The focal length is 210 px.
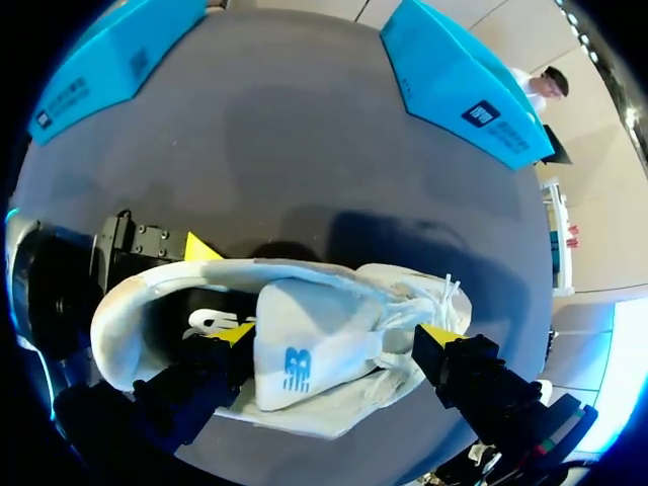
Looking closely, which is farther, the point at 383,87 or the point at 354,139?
the point at 383,87

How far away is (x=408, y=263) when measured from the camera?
225 mm

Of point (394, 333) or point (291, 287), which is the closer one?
point (291, 287)

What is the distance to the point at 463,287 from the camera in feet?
0.834

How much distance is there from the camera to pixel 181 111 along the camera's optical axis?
155mm

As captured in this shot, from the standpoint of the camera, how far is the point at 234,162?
0.572 feet

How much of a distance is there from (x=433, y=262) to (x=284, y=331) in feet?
0.679

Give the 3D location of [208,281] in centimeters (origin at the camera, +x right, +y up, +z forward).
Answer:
(-7.3, -1.8, 10.2)

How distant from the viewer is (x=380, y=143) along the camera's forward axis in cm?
23.3

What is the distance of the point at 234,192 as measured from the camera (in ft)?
0.565

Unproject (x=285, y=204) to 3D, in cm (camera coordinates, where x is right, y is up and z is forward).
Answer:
(-4.9, 4.1, 18.7)

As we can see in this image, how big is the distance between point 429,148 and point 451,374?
291 mm

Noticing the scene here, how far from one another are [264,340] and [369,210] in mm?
168

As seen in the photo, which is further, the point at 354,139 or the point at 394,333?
the point at 354,139

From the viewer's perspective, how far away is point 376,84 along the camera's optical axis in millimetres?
250

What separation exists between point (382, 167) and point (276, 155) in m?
0.117

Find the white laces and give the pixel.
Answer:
(446, 299)

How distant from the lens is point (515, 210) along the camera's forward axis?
35.2cm

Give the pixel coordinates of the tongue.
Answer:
[304,354]
